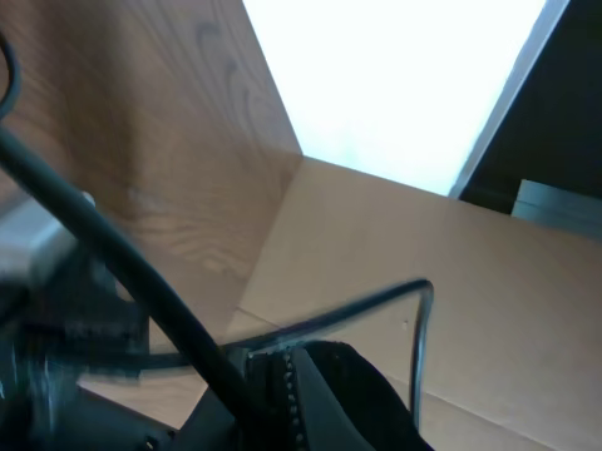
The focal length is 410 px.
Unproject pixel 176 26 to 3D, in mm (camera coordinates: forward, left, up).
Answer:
(449, 142, 225)

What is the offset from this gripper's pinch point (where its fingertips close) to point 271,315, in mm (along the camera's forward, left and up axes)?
(846, 61, -173)

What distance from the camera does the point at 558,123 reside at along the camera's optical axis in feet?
2.273

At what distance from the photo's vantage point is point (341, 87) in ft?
2.250

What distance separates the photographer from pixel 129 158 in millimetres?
450

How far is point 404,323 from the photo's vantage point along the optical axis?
88.6 centimetres

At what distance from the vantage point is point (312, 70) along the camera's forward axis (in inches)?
26.16

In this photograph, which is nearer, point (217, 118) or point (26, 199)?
point (26, 199)

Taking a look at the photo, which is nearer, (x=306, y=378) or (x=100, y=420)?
(x=306, y=378)

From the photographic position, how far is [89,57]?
35.5cm

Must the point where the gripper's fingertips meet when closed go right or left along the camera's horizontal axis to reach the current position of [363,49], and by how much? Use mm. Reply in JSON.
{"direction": "right", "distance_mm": 94}

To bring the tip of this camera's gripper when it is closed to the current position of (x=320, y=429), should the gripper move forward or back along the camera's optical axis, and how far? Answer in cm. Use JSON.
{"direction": "back", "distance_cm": 3.4}

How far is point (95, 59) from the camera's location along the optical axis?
0.362 meters

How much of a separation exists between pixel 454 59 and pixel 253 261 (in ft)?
1.966

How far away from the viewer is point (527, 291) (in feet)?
2.801

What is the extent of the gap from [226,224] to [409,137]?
0.373m

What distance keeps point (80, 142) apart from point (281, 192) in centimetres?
61.4

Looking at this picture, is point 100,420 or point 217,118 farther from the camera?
point 217,118

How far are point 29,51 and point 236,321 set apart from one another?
751 millimetres

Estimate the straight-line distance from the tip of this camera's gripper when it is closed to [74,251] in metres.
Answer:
0.063

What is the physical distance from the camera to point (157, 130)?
47.9 cm

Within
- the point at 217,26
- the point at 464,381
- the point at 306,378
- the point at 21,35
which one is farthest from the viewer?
the point at 464,381

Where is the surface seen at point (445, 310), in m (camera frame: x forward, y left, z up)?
(0.874, -0.300, -0.177)

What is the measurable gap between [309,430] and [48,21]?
374 mm

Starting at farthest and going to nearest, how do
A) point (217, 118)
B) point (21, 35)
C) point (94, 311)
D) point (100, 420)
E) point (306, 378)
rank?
point (217, 118)
point (21, 35)
point (100, 420)
point (94, 311)
point (306, 378)

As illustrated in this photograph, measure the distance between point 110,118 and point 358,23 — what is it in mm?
332

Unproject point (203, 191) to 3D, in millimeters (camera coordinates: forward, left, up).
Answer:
(631, 153, 54)
